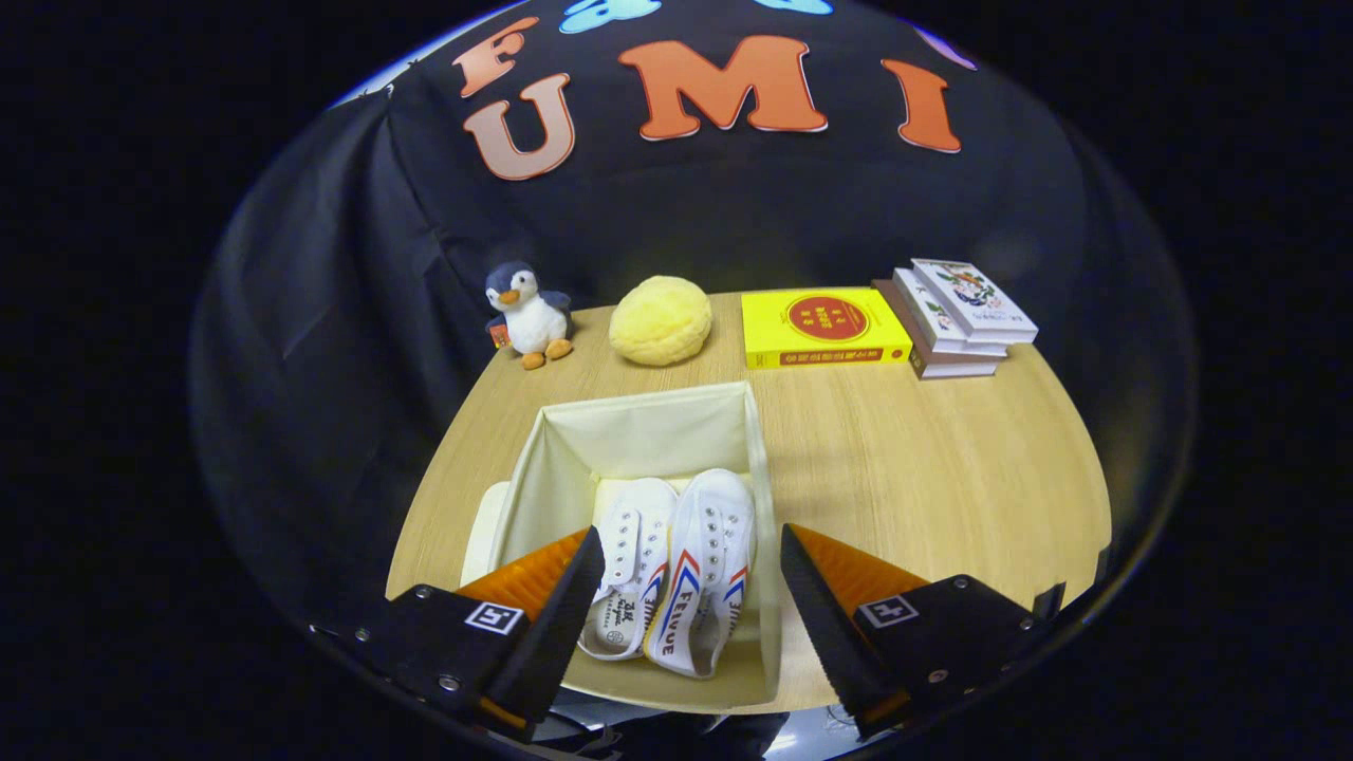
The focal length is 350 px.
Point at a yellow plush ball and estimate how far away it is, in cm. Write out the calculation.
Location: (664, 313)
Edges: (611, 320), (711, 320)
Span in the image = 711 - 611 = 100 px
Physical span ≈ 15.6 cm
Depth = focal length × physical span / span in the image = 350 × 15.6 / 100 = 54.6 cm
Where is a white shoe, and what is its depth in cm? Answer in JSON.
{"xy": [711, 521], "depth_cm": 28.4}
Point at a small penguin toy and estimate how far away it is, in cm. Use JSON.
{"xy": [533, 308], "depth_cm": 58.9}
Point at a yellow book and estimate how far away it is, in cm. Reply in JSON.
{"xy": [825, 326], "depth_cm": 51.9}
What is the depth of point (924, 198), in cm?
48.4
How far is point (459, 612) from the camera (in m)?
0.061
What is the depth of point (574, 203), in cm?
67.0
